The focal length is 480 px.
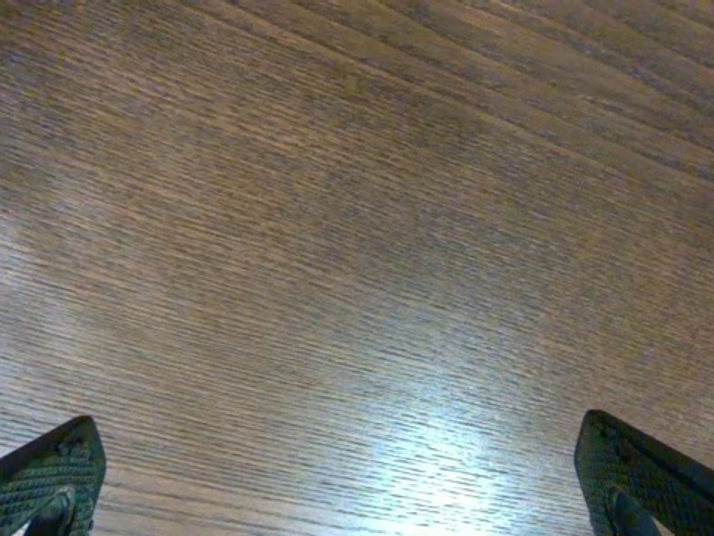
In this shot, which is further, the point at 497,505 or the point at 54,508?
the point at 497,505

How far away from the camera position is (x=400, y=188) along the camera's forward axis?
0.131 m

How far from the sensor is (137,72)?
0.117m

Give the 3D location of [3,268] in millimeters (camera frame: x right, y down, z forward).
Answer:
(-99, 0, 131)

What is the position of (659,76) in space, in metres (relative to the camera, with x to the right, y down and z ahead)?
(0.077, -0.049, 0.125)

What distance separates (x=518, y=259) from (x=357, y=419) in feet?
0.230

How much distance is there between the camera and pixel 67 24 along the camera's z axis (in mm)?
112

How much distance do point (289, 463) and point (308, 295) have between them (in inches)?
2.40

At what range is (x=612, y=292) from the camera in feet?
0.476

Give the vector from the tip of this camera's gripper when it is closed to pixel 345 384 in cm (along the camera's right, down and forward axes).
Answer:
(0.0, 0.2, 5.5)

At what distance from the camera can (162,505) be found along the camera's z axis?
0.162 metres

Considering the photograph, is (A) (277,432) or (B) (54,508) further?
(A) (277,432)

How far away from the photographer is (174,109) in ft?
0.394

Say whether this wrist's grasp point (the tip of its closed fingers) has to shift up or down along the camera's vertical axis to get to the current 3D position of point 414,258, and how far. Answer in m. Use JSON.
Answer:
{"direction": "up", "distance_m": 0.037}

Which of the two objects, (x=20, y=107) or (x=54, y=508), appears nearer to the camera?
(x=54, y=508)

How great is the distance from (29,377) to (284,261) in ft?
0.287

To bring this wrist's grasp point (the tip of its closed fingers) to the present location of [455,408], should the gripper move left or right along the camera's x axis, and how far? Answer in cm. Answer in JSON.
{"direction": "right", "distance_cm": 3.5}

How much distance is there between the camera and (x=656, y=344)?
0.152m

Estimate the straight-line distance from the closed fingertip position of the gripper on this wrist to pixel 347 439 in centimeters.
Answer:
6.6

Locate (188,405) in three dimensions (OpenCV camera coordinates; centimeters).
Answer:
(-5.3, 4.3, 15.0)

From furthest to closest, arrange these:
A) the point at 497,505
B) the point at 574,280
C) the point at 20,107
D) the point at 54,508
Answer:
1. the point at 497,505
2. the point at 574,280
3. the point at 20,107
4. the point at 54,508

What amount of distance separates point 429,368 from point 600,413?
0.209 ft

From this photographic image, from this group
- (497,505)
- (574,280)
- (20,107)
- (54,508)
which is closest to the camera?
(54,508)

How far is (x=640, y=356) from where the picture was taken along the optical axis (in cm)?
15.4

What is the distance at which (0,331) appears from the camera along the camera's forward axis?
138 millimetres

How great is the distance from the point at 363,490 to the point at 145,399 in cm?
7.9
